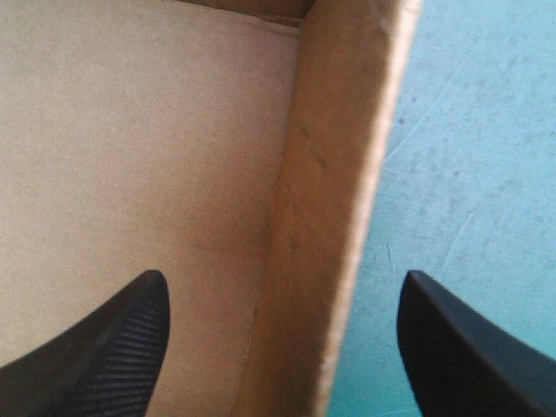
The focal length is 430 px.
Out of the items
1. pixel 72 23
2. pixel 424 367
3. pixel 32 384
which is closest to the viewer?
pixel 32 384

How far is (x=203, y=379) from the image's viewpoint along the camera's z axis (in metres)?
0.186

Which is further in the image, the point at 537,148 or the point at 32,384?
the point at 537,148

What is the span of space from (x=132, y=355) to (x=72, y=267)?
9.5 cm

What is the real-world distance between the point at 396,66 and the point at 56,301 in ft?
0.559

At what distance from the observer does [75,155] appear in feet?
0.554

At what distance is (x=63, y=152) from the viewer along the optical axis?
0.168 m

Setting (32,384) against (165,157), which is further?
(165,157)

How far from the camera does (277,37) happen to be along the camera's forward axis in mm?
165

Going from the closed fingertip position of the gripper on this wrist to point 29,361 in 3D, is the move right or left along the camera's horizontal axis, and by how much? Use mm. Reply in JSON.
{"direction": "left", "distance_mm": 44}

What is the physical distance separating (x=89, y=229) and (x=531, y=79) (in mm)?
185

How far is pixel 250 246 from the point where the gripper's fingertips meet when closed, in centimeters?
5.7

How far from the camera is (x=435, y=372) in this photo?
9.7cm

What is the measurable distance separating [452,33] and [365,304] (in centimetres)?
11.5

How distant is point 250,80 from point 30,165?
92 mm

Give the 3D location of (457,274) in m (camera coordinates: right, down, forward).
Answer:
(0.076, 0.036, 0.182)

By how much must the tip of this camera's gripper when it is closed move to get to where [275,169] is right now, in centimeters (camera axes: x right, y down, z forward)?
(-0.2, -4.0, 5.0)

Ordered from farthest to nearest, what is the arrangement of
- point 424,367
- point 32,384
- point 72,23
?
point 72,23 → point 424,367 → point 32,384

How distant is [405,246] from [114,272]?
121 mm

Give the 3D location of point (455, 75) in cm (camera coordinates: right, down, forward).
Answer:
(7.0, -4.4, 16.9)

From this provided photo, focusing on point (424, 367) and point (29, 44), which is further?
point (29, 44)

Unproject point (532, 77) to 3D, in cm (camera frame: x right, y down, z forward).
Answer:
(10.0, -4.3, 17.0)

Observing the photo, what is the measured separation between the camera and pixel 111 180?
0.561ft

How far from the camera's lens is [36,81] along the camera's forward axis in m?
0.164

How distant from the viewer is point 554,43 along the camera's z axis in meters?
0.167

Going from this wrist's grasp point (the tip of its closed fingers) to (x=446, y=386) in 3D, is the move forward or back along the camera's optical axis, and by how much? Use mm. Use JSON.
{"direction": "back", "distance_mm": 30}

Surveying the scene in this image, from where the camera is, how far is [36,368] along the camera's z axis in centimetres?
7.2
